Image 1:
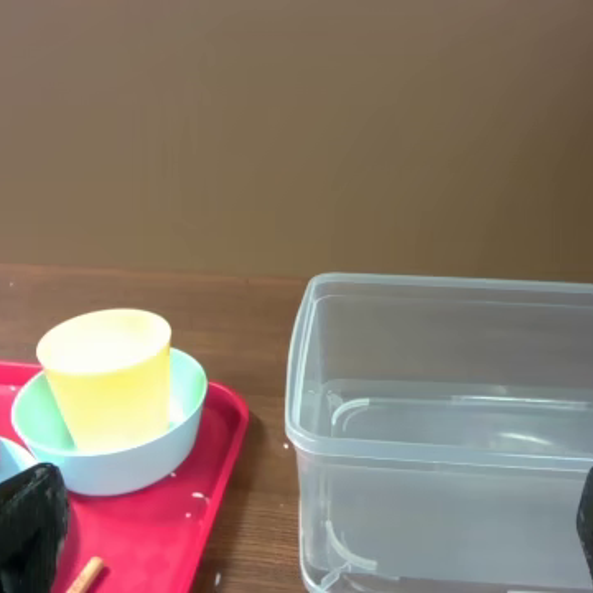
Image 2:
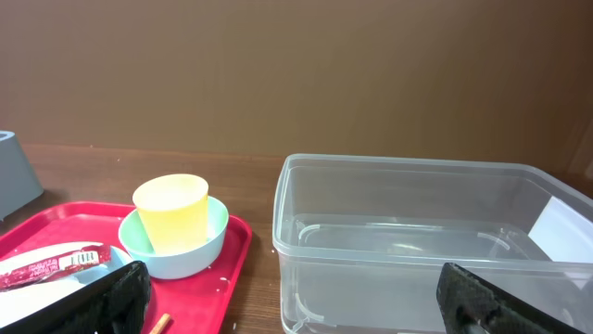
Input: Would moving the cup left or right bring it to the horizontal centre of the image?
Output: Right.
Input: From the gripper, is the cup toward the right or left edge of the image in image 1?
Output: Left.
